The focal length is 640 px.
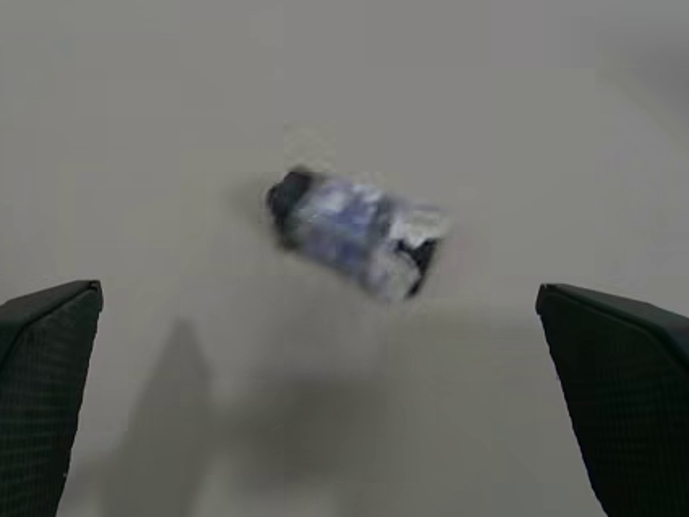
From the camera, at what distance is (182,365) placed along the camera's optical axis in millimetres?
128

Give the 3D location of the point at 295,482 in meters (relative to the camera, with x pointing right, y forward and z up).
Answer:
(-0.009, 0.118, -0.041)

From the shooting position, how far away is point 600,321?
89 millimetres

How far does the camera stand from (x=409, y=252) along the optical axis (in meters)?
0.139

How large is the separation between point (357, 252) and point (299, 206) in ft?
0.054

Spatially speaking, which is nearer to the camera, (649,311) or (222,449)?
(649,311)

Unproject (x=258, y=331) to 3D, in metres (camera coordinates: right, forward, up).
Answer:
(-0.018, 0.134, -0.015)

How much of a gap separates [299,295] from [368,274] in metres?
0.016

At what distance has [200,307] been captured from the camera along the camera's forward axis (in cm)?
13.6

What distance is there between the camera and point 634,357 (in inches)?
3.18

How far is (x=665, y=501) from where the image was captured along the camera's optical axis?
7.7 centimetres

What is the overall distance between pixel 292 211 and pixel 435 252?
33 millimetres

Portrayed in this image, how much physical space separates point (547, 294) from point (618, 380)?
2.0cm

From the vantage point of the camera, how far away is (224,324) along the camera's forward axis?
0.134 metres

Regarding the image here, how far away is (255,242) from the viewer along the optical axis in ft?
0.476

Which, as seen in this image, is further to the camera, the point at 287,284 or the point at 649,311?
the point at 287,284

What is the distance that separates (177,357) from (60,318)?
0.165 feet

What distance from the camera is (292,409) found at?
0.412ft

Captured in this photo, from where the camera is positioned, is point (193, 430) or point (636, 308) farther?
point (193, 430)

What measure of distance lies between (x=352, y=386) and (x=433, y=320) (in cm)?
2.3

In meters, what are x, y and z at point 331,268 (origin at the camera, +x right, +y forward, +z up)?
(-0.003, 0.143, -0.002)
